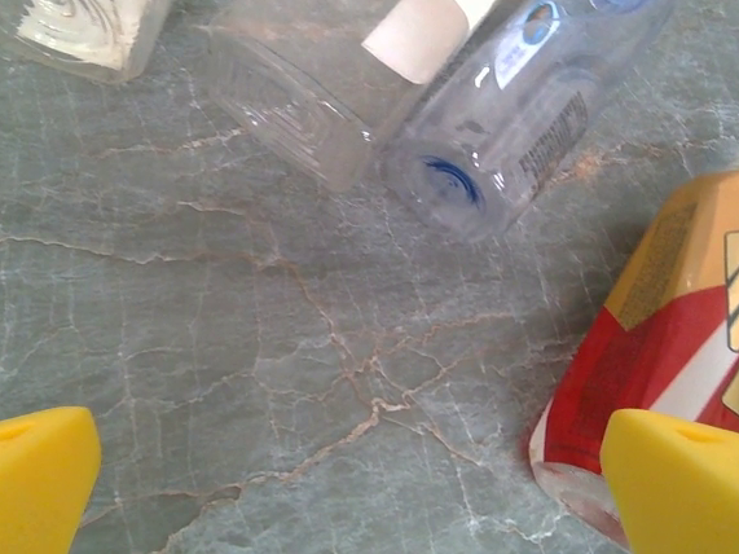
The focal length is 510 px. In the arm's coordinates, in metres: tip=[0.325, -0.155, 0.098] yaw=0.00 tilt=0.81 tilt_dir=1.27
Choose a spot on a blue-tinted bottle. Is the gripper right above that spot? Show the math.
Blue-tinted bottle: pixel (531, 88)
Where the gripper would land: (277, 422)
Offset right in the image ≈ 0.079 m
Offset up in the image ≈ 0.112 m
Image right, in the arm's axes = (cos(yaw), sin(yaw)) = (cos(0.00), sin(0.00)) = (1.000, 0.000)
Image up, in the arm's axes = (-sin(yaw), cos(yaw)) = (0.000, 1.000)
Move = offset right × image right + offset up × image up = 0.079 × (1.000, 0.000) + 0.112 × (0.000, 1.000) = (0.079, 0.112) m
Goal = tip + move = (0.325, -0.155) + (0.079, 0.112) = (0.404, -0.043) m
Length of the move = √(0.079² + 0.112²) = 0.137 m
Lined up (within 0.02 m)? 0.137 ≥ 0.02, so no
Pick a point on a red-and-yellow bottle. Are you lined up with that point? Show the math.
Red-and-yellow bottle: pixel (641, 334)
Where the gripper would land: (277, 422)
Offset right in the image ≈ 0.119 m
Offset up in the image ≈ 0.028 m
Image right, in the arm's axes = (cos(yaw), sin(yaw)) = (cos(0.00), sin(0.00)) = (1.000, 0.000)
Image up, in the arm's axes = (-sin(yaw), cos(yaw)) = (0.000, 1.000)
Move = offset right × image right + offset up × image up = 0.119 × (1.000, 0.000) + 0.028 × (0.000, 1.000) = (0.119, 0.028) m
Goal = tip + move = (0.325, -0.155) + (0.119, 0.028) = (0.444, -0.127) m
Length of the move = √(0.119² + 0.028²) = 0.122 m
Lined up (within 0.02 m)? 0.122 ≥ 0.02, so no
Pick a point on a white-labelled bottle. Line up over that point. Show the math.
White-labelled bottle: pixel (363, 49)
Where the gripper would land: (277, 422)
Offset right in the image ≈ 0.017 m
Offset up in the image ≈ 0.118 m
Image right, in the arm's axes = (cos(yaw), sin(yaw)) = (cos(0.00), sin(0.00)) = (1.000, 0.000)
Image up, in the arm's axes = (-sin(yaw), cos(yaw)) = (0.000, 1.000)
Move = offset right × image right + offset up × image up = 0.017 × (1.000, 0.000) + 0.118 × (0.000, 1.000) = (0.017, 0.118) m
Goal = tip + move = (0.325, -0.155) + (0.017, 0.118) = (0.342, -0.037) m
Length of the move = √(0.017² + 0.118²) = 0.119 m
Lined up before moving (within 0.02 m)? 0.119 ≥ 0.02, so no
